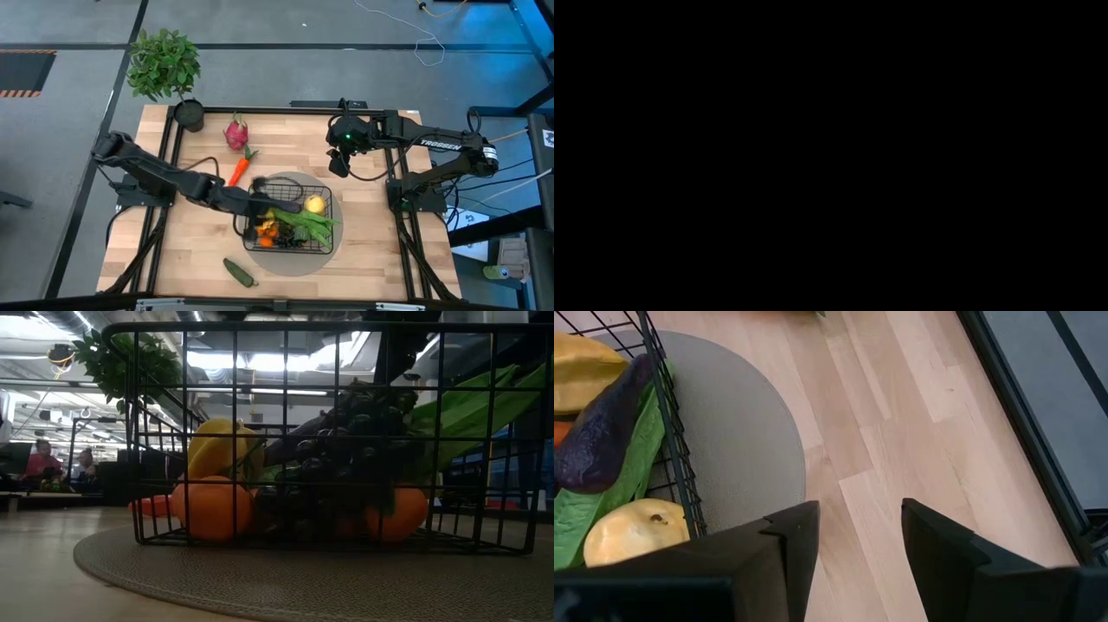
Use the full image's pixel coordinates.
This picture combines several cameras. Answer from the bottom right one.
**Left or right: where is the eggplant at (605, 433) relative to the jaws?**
left

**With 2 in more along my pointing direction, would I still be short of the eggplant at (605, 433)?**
yep

